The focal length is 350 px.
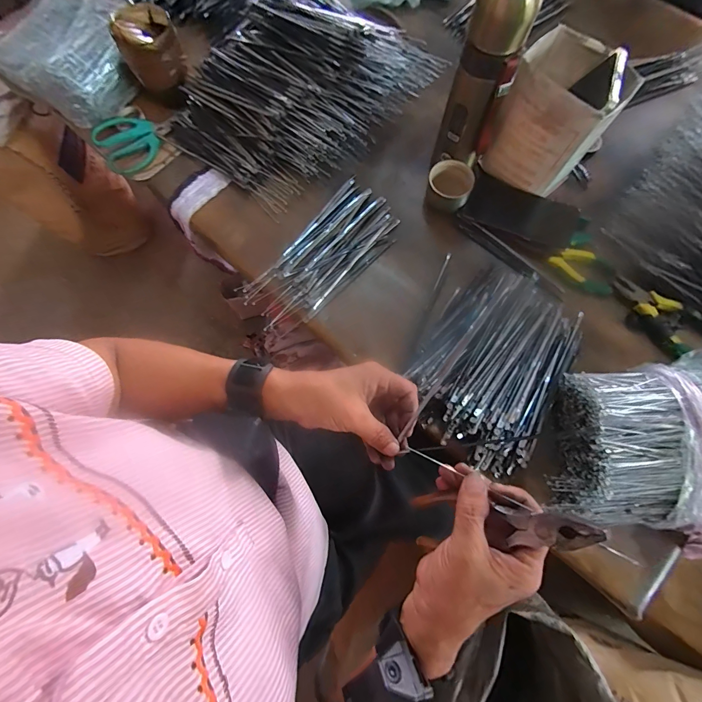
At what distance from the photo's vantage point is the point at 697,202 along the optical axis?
0.458 metres

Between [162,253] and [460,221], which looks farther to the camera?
[162,253]

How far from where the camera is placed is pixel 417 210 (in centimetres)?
54.2

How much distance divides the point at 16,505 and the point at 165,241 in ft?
4.026

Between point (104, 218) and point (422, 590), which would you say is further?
point (104, 218)

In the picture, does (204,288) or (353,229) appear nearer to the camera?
(353,229)

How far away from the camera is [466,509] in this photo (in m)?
0.266

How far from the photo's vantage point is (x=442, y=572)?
10.21 inches

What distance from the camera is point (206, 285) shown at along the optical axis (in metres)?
1.221

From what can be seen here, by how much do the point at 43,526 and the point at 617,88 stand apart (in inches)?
24.60

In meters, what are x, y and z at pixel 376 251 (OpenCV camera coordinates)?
(0.038, -0.148, 0.527)

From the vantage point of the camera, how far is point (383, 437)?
317 millimetres

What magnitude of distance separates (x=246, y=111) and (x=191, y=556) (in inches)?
22.70

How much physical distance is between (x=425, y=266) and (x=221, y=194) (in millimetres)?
337

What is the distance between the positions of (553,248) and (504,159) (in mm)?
145

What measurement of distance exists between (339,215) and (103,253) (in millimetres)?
1080

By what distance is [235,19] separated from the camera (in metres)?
0.622

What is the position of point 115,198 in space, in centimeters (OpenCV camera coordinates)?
(-74.0, -48.0, 111.4)

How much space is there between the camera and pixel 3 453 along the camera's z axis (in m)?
0.183

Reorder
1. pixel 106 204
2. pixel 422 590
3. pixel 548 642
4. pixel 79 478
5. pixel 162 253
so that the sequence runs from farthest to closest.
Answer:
pixel 162 253 > pixel 106 204 > pixel 548 642 > pixel 422 590 > pixel 79 478

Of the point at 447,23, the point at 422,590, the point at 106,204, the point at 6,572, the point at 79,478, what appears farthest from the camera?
the point at 106,204

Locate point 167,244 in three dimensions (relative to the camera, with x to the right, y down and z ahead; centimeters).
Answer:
(-62.7, -36.4, 121.5)

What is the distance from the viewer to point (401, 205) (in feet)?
1.786
